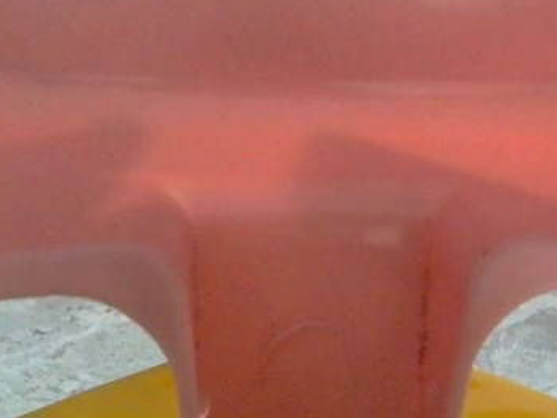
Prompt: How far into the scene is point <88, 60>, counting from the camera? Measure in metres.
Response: 0.081 m

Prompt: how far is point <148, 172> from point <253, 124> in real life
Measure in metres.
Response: 0.015 m

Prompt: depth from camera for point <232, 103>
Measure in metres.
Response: 0.077 m

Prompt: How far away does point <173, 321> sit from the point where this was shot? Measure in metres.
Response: 0.054 m

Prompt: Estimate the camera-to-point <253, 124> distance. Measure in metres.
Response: 0.072 m

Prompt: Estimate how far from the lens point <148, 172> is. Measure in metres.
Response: 0.062 m

